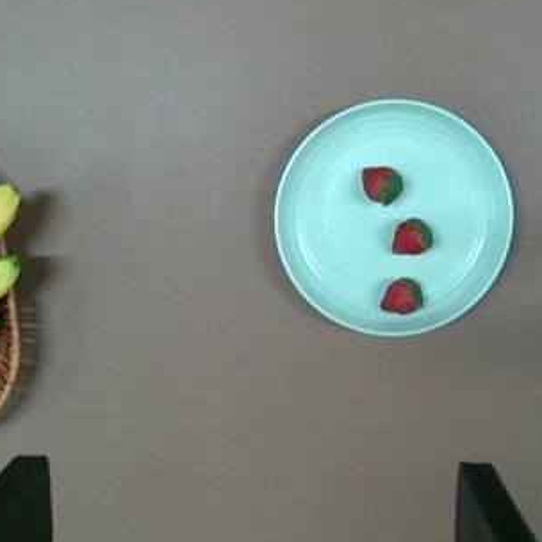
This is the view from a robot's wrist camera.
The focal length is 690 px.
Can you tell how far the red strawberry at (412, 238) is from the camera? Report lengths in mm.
586 millimetres
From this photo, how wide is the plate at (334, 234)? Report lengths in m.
0.199 metres
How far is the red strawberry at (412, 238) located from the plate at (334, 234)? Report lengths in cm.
6.8 centimetres
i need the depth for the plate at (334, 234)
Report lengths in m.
0.602 metres
